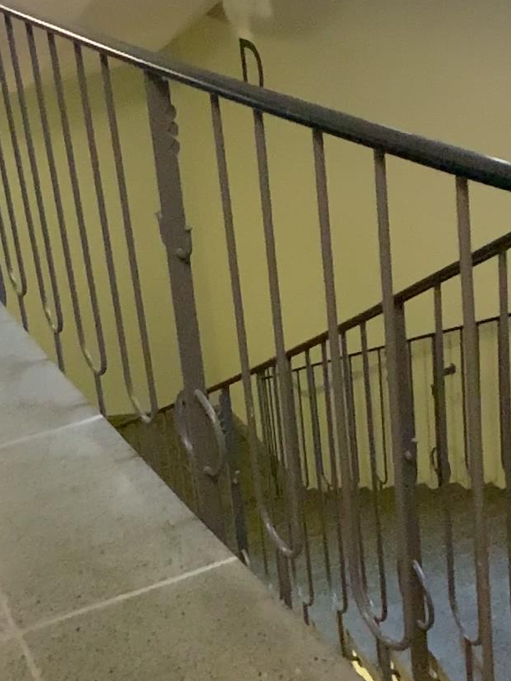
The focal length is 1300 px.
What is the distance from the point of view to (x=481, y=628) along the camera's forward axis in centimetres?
192

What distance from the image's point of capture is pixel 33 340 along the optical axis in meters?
3.27

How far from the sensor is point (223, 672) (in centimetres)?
214

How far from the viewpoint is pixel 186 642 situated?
222cm

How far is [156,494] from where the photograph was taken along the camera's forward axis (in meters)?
2.67

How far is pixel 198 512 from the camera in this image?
8.42ft
